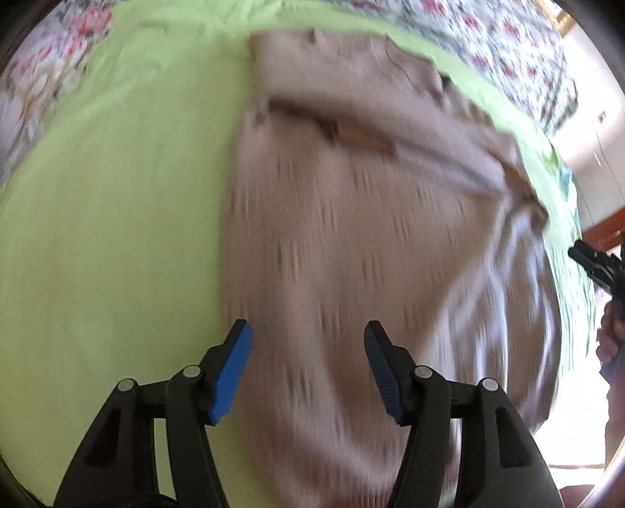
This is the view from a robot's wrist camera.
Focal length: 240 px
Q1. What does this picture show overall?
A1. A brownish-beige knit garment lies partly folded on a light green sheet, with black gripper fingers in the foreground and floral fabric near the top.

Q2. depth of the lime green sheet located at x=116, y=215
A2. 0.115 m.

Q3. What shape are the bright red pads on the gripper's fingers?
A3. The pads on the gripper's fingers are blue, not red.

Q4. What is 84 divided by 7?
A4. 12

Q5. what is distance of the beige knit sweater located at x=351, y=234 to the camera
A5. 0.152 m.

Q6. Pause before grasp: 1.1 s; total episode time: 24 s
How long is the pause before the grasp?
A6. 1.1 s

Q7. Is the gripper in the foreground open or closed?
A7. The gripper is open.

